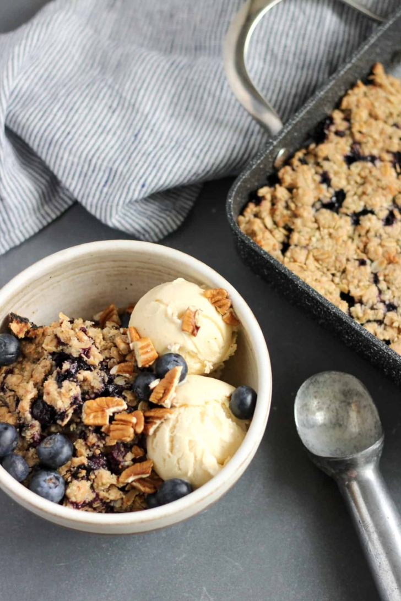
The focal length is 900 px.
Q: is the camera less than 0.5 meters away from the fresh blueberry located at (55, 451)
Format: JSON
A: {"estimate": true}
Q: Can you tell me whether the vanilla ice cream scoop located at (196, 432) or point (318, 337) is closer to the camera? Format: JSON
A: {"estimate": "vanilla ice cream scoop located at (196, 432)"}
Q: I want to know how far point (378, 513) is from the camera. (in m) Format: JSON
A: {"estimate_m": 0.438}
Q: What is the depth value of point (21, 338), in m? Format: JSON
A: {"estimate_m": 0.426}
Q: Would the pecan piece located at (101, 410) be more than 0.5 meters from the camera in this shot? Format: JSON
A: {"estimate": false}
Q: 0.9 meters: is point (195, 174) farther than that from the camera? Format: JSON
A: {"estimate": false}
Q: I'm wondering how far point (378, 513) is from the fresh blueberry located at (55, 451). (in m) Format: JSON
A: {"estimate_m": 0.162}
